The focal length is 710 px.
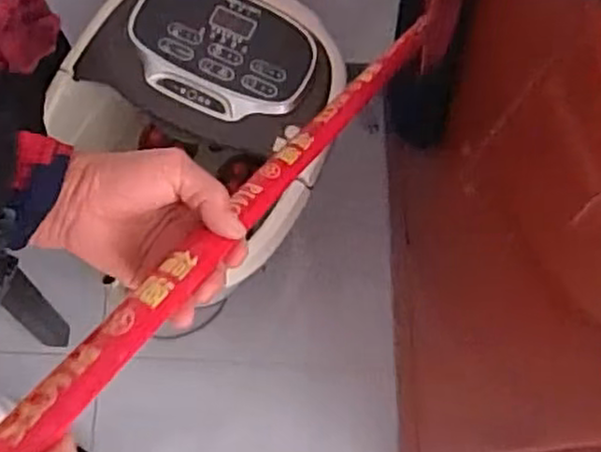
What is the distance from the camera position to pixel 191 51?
0.884 metres

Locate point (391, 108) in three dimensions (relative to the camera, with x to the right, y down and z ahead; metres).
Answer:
(0.127, -0.170, 1.051)

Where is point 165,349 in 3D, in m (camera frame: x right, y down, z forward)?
(-0.214, 0.194, 1.098)

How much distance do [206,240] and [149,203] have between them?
3.9 cm

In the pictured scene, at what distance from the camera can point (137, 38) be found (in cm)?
88.1

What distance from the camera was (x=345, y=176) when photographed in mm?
1338

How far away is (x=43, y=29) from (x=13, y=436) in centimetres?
57.8

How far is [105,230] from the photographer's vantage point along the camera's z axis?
0.404m

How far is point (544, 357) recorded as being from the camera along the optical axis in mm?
974

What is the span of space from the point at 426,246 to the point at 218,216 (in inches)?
28.51

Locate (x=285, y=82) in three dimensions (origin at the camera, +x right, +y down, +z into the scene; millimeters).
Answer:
(-22, -175, 882)

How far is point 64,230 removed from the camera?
15.62 inches

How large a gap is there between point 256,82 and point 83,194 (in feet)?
1.693

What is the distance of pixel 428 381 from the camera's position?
1.040m

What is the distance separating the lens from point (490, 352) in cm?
101.3

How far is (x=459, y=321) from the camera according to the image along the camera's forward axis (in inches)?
41.18
